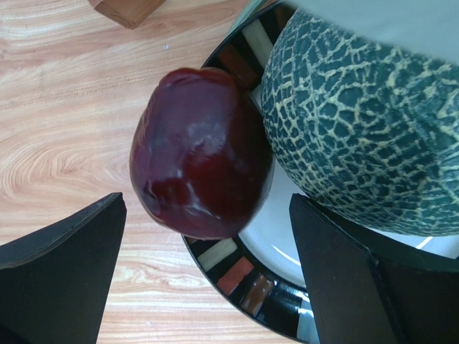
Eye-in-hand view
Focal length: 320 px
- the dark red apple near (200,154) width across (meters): 0.060
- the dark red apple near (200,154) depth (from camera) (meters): 0.120
